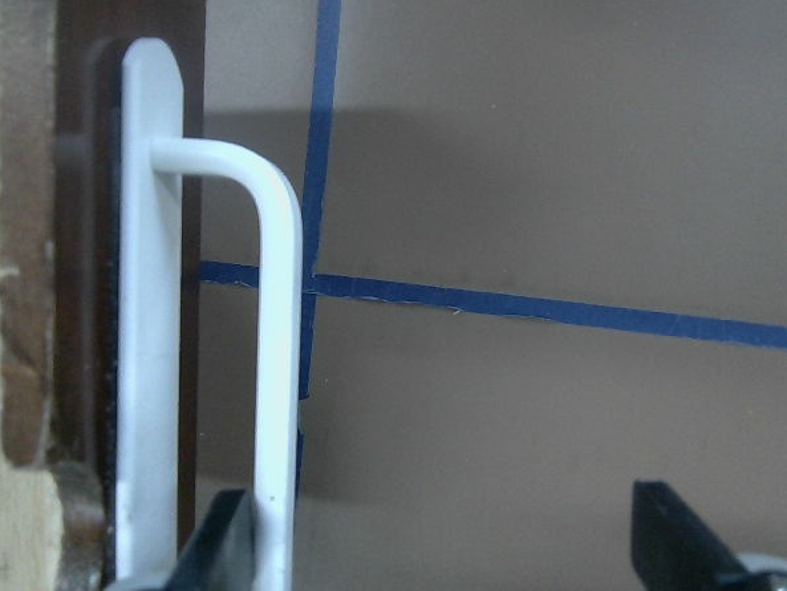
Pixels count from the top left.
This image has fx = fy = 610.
How much space is there between your fingertips and the white handle near x=157, y=153 in inches? Reply in plain English. -> The white handle near x=157, y=153 is 4.3 inches away.
